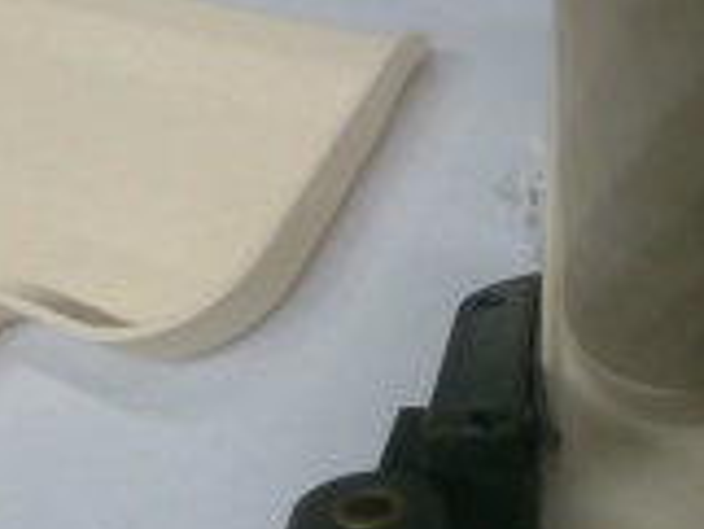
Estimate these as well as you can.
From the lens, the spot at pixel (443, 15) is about twenty-five centimetres away.
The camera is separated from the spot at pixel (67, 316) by twenty-two centimetres.
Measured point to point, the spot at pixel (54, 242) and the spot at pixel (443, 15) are twelve centimetres apart.
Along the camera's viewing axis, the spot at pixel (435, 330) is twenty-one centimetres out.
